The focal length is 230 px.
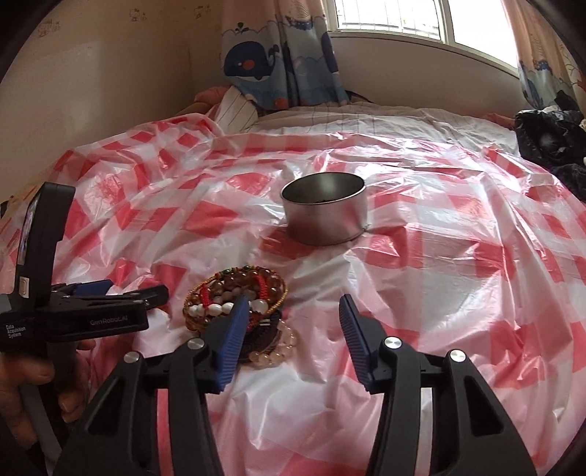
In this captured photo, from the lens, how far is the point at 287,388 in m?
0.116

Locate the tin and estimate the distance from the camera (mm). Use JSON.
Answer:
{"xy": [326, 216], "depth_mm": 217}

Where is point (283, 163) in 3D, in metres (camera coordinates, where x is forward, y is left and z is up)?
(0.379, 0.019, 0.145)

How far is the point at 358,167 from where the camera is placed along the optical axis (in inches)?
14.70

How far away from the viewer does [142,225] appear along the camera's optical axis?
0.298m

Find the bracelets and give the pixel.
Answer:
[234, 293]

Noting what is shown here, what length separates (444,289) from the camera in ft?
0.511

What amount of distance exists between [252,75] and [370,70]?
21.48 inches

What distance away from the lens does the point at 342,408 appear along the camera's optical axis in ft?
0.328

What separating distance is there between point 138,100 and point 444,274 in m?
1.194

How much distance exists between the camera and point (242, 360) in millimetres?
138

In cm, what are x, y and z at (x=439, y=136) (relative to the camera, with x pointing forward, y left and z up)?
(55.3, -46.6, 34.9)

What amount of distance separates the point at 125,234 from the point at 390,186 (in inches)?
16.60

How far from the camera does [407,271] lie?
0.583ft

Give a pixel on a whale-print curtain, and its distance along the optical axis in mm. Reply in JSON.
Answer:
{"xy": [256, 66], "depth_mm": 764}

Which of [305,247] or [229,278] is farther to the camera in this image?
[305,247]

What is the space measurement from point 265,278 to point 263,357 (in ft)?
0.191

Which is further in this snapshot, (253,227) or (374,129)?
(374,129)

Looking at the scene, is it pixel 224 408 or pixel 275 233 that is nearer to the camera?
pixel 224 408

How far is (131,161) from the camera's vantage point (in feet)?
1.214
